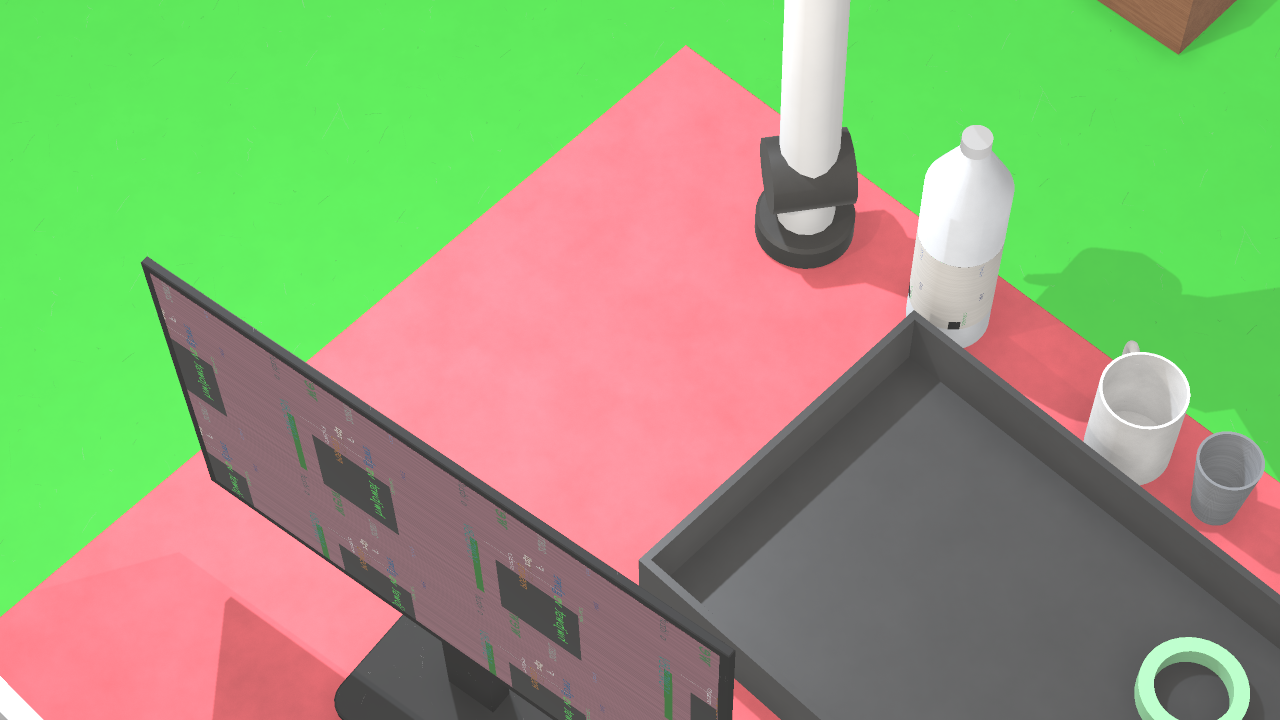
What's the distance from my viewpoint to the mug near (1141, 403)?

~2.56 metres

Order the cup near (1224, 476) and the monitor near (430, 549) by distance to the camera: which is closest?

The monitor

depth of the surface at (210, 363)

~2.16 metres

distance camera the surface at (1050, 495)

~2.53 metres

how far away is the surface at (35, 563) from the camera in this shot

~3.47 metres

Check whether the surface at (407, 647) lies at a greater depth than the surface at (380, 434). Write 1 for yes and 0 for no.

1

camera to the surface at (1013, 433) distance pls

~2.55 metres

